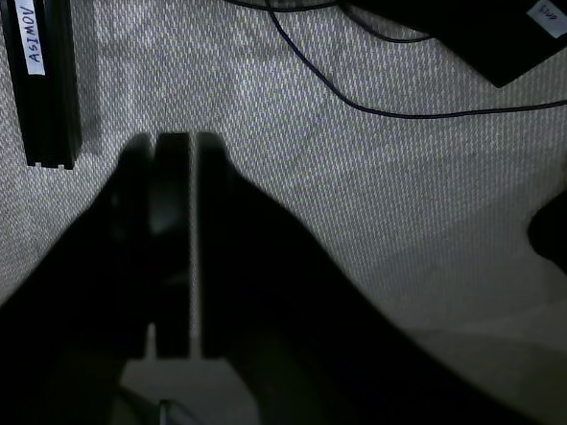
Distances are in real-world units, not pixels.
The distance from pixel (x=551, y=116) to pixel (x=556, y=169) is 44mm.
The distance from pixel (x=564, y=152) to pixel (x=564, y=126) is 21mm.
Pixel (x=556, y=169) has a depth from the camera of 367mm.
